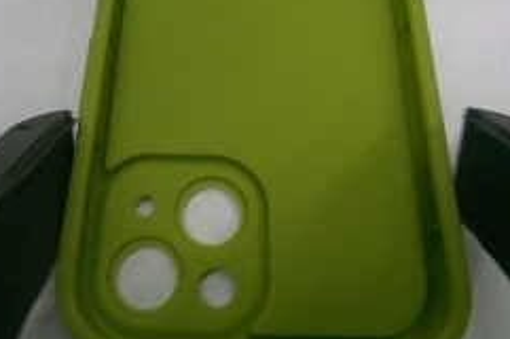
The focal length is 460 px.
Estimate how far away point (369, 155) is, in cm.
9.6
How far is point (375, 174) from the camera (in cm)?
9.4
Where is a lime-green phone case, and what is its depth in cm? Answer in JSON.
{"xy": [261, 92], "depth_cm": 10.1}
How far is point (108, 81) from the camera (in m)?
0.10
